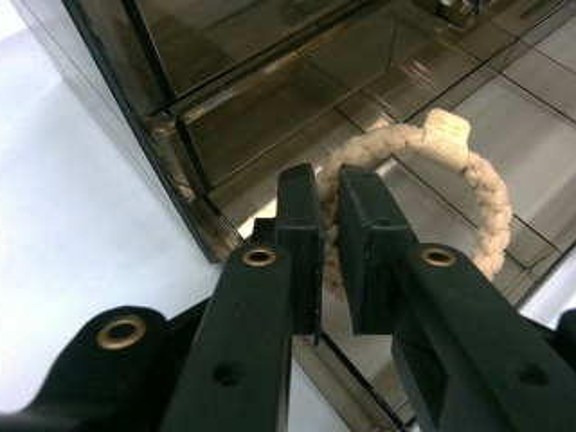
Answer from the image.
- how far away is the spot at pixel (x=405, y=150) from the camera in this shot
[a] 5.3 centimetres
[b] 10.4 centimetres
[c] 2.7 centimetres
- b
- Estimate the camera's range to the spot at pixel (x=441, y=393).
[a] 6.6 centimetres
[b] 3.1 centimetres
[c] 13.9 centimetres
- a
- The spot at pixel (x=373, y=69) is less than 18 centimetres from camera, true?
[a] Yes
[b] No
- a
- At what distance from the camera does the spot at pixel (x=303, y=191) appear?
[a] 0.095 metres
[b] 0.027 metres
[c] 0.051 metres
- a
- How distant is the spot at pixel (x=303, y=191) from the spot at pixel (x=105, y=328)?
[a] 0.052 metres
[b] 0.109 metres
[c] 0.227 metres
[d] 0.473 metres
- a
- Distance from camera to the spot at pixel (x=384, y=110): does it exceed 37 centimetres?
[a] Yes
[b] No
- b
